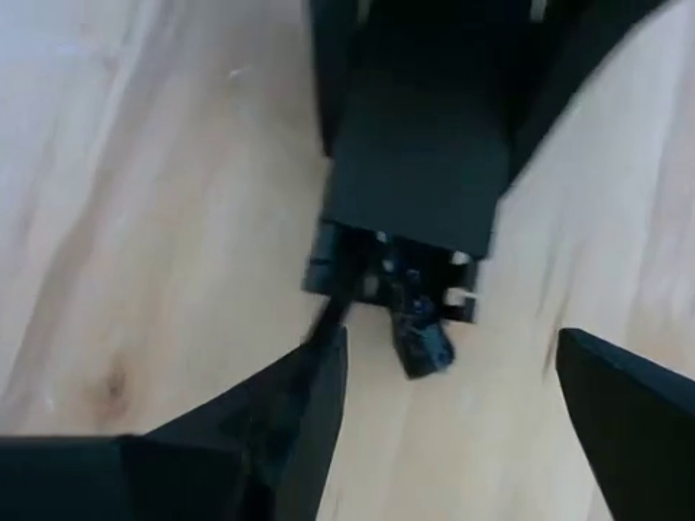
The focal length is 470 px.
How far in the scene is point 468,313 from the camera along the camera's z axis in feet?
0.478

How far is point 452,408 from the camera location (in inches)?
7.31

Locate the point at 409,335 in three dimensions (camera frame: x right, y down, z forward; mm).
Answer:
(21, 25, 156)

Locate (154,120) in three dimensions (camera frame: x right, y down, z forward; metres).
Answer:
(-0.068, -0.049, 0.173)

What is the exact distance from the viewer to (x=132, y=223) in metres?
0.171

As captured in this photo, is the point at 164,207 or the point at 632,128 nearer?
the point at 164,207

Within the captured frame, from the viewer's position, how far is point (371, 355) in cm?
18.2

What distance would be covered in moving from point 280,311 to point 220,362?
1.08 inches

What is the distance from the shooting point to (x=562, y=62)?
0.399 feet

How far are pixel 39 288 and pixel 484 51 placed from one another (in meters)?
0.163

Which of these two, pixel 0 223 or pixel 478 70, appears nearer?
pixel 478 70

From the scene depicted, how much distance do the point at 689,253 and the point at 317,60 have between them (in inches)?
7.61

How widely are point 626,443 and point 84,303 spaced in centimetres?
16.5

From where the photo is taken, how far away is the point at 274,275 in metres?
0.177

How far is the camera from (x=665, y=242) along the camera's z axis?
0.204m

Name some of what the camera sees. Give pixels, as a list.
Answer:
- strip (330, 322)

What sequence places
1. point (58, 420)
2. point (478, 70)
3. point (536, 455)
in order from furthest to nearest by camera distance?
point (536, 455) > point (58, 420) > point (478, 70)

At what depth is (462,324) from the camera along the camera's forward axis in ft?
0.616
